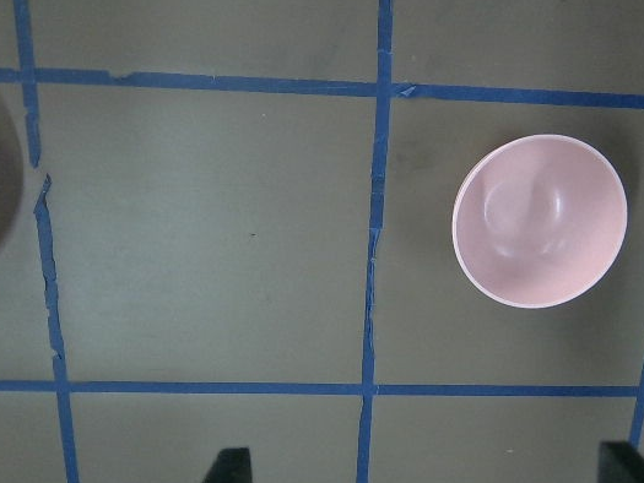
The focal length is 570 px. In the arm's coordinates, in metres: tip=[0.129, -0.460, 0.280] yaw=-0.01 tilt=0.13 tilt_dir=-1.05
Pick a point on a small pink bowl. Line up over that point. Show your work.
Small pink bowl: at (541, 205)
Going straight down, the gripper lands at: (372, 249)
Gap right in the picture ≈ 0.128 m
Gap up in the picture ≈ 0.031 m
Picture right, in the arm's axes = (cos(yaw), sin(yaw)) = (cos(-0.01), sin(-0.01)) = (1.000, -0.010)
Picture up, in the arm's axes = (-sin(yaw), cos(yaw)) = (0.010, 1.000)
Move = gap right × picture right + gap up × picture up = 0.128 × (1.000, -0.010) + 0.031 × (0.010, 1.000) = (0.128, 0.030) m
Target = tip + move = (0.129, -0.460) + (0.128, 0.030) = (0.257, -0.430) m
Length of the move = √(0.128² + 0.030²) = 0.131 m
Lined up already (within 0.02 m)? 0.131 ≥ 0.02, so no
